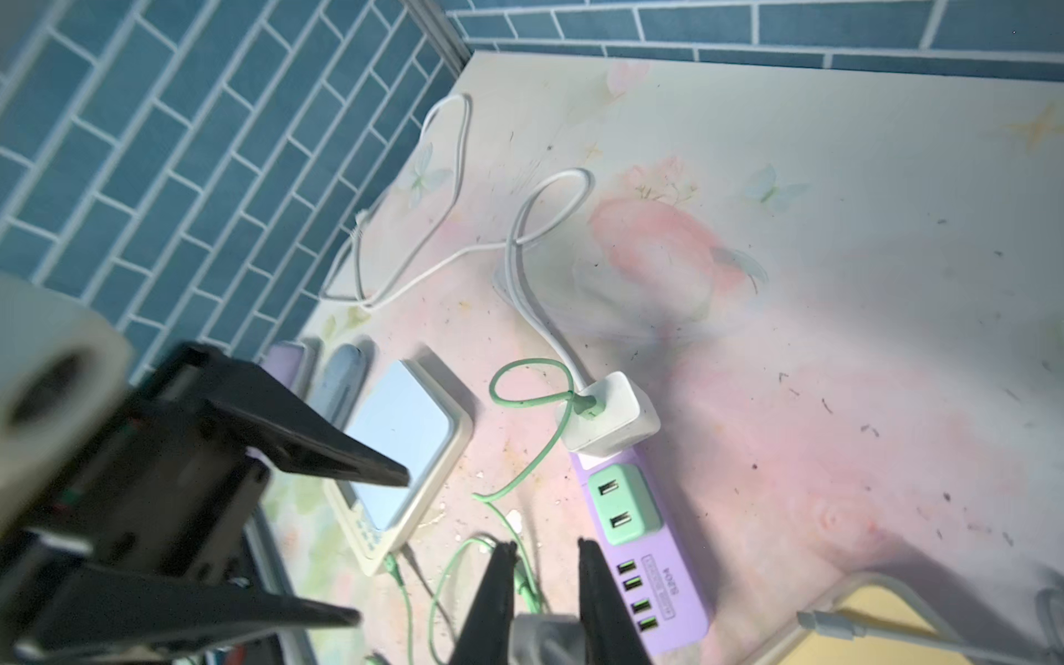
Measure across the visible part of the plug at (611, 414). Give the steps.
True size ≈ 5.9 cm
Opposite edges: (562, 441), (646, 396)
Size in pixels = √((646 - 562)² + (441 - 396)²) = 95 px
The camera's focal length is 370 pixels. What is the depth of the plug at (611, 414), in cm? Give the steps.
Depth = focal length × true size / size in pixels = 370 × 5.9 / 95 = 23.0 cm
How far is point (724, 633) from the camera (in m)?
0.240
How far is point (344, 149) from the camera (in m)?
0.601
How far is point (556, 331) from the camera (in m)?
0.374
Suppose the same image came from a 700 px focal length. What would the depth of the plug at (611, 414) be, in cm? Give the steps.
Depth = focal length × true size / size in pixels = 700 × 5.9 / 95 = 43.5 cm
